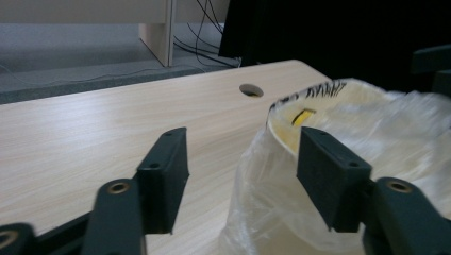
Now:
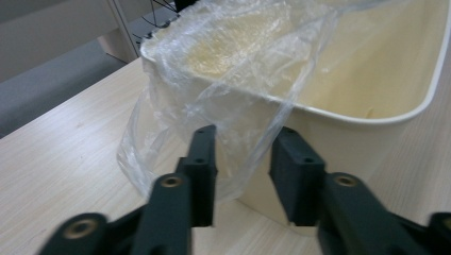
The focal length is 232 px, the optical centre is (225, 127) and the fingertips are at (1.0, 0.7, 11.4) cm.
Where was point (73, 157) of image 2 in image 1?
[104, 155]
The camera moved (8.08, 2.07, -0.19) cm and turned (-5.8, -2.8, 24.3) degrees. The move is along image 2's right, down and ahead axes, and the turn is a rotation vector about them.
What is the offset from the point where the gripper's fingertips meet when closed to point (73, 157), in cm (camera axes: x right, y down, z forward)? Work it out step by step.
In image 1: (104, 155)
Lens distortion: small
Without the rotation = (104, 155) rotated by (5.8, 2.8, -24.3) degrees = (136, 175)
Disparity in x = 136 - 73 = 63 px
Pixels from centre = 136 - 225 = -89 px
Depth = (focal length × move right - pixels from centre × move ahead) / disparity = (232 × 8.08 - (-89) × (-0.19)) / 63 = (1874.56 - 16.91) / 63 = 1857.65 / 63 = 29.5 cm
Right of the camera ≈ -19.5 cm
Down from the camera ≈ 3.9 cm
Offset = (right, down, depth) - fingertips = (-19.5, 3.9, 29.5) - (1.0, 0.7, 11.4) = (-20.5, 3.2, 18.1) cm
Between the fingers? no
